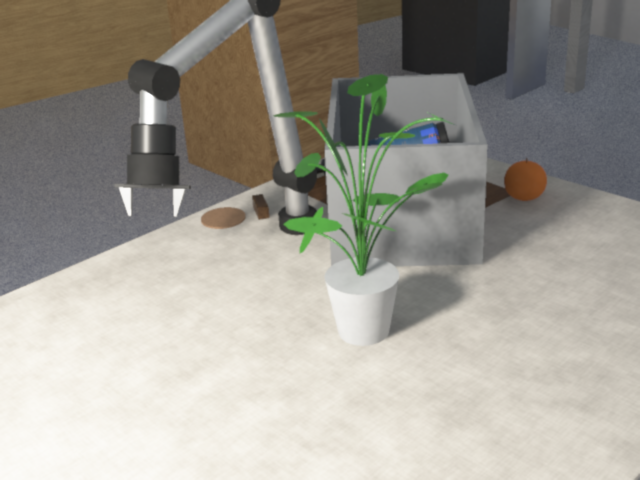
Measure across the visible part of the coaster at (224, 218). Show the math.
True span ≈ 8.5 cm
Endpoints: (201, 218), (244, 218)
Span in pixels = 244 - 201 = 43 px
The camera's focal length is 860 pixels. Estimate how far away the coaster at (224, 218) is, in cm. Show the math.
Distance = focal length × true span / span in pixels = 860 × 8.5 / 43 = 170.0 cm
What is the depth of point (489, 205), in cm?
166.9
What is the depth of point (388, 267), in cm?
128.1
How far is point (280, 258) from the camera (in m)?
1.528
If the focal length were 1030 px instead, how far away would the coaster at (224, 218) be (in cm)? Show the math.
Distance = focal length × true span / span in pixels = 1030 × 8.5 / 43 = 203.6 cm
